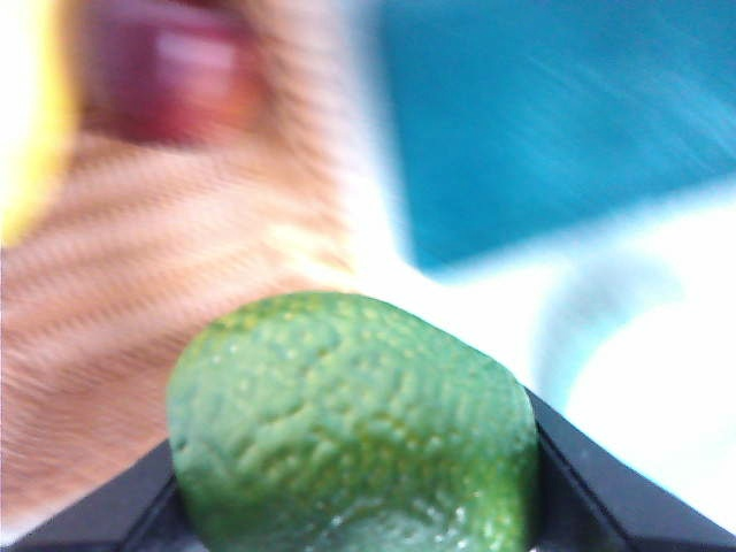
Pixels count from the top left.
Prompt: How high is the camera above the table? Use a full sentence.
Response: The camera is 26.8 centimeters above the table.

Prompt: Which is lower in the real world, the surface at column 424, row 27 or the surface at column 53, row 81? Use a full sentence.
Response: The one that's lower is the surface at column 424, row 27.

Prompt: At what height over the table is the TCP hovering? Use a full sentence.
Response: To bring its tips level with the table, the hand must descend 15.6 centimeters.

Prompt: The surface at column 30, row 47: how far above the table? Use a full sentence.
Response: Measured up from the table, the surface at column 30, row 47 is at 4.5 centimeters.

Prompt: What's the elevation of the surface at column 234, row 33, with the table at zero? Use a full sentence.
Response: Relative to the table, the height of the surface at column 234, row 33 is 5.0 centimeters.

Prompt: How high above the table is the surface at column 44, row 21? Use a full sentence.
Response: Measured up from the table, the surface at column 44, row 21 is at 4.7 centimeters.

